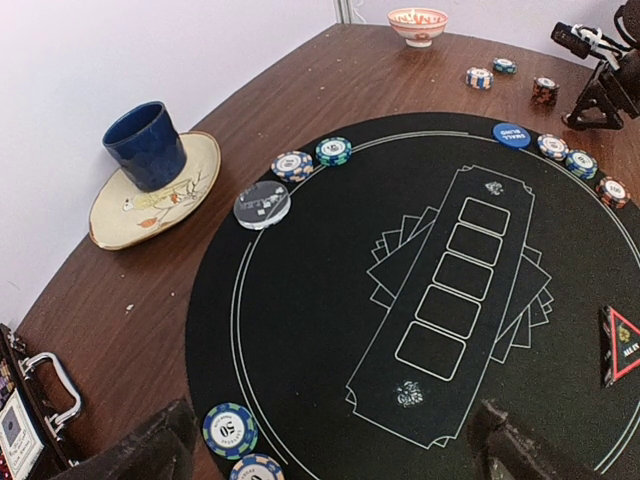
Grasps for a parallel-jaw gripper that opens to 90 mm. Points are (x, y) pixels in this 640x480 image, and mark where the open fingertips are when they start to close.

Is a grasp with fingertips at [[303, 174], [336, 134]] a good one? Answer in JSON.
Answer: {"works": false, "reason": "slips"}

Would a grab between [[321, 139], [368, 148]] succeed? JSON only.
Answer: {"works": false, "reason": "slips"}

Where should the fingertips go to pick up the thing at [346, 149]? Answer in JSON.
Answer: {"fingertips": [[312, 149], [359, 160]]}

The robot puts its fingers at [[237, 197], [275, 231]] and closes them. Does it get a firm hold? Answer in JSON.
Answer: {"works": true}

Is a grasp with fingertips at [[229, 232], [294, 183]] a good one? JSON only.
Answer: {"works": false, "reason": "blocked"}

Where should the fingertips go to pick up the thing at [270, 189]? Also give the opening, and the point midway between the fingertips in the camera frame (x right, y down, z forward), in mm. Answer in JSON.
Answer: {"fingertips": [[227, 226], [299, 188]], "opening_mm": 85, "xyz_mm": [-69, -45, 345]}

